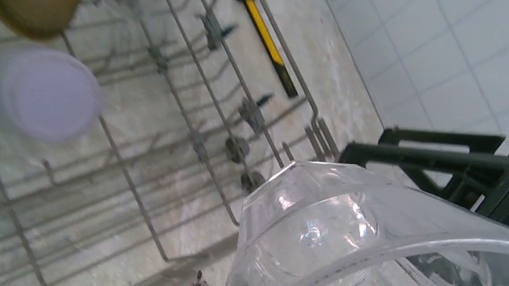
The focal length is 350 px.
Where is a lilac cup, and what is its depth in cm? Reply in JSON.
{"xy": [42, 91], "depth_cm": 22.7}
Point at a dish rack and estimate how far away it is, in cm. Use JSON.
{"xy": [204, 141], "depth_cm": 43.9}
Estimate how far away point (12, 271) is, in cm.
32.9
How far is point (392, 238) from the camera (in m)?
0.073
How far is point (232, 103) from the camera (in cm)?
47.0
